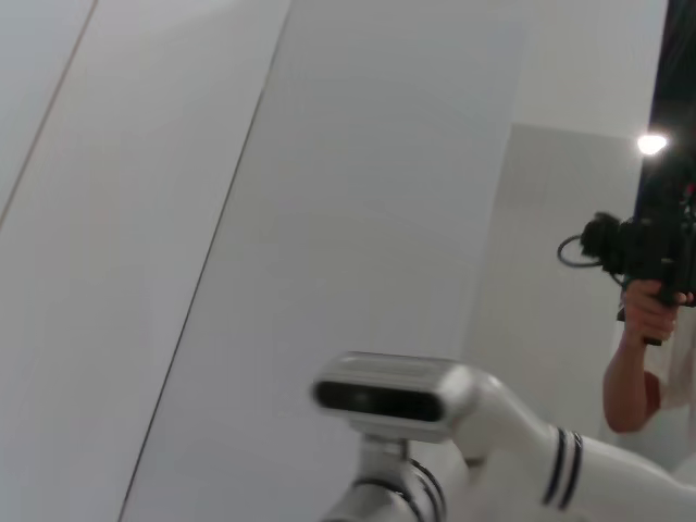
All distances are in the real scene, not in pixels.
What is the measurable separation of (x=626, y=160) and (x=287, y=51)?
1171 mm

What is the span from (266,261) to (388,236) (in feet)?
0.587

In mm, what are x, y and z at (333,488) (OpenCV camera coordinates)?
(-9, 288, 851)

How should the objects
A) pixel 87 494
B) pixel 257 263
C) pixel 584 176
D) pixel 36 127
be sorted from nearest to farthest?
pixel 36 127
pixel 87 494
pixel 257 263
pixel 584 176

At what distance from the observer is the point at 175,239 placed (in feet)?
2.871

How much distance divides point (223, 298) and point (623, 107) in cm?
142.2

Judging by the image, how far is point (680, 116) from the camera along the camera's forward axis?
12.910 feet

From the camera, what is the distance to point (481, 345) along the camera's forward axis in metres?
1.761

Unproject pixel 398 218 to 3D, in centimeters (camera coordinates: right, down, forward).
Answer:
(8.3, -6.7, 95.3)

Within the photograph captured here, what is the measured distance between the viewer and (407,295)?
0.920m

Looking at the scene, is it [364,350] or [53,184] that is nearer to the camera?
[53,184]

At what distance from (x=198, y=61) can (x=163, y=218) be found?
0.665 feet

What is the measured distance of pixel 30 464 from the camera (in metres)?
0.685

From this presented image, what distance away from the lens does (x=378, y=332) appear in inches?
35.75

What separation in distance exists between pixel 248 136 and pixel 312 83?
13.0 cm

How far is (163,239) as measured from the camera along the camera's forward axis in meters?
0.849

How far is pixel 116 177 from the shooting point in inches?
28.97

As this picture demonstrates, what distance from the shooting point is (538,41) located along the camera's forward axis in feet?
6.475

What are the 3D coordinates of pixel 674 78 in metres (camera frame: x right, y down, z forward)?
(1.848, -1.028, 3.703)

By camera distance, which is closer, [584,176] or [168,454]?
[168,454]

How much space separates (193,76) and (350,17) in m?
0.333

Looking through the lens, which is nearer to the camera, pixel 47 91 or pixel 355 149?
pixel 47 91

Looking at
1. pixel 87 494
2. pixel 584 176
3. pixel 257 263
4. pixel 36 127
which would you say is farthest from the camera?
pixel 584 176
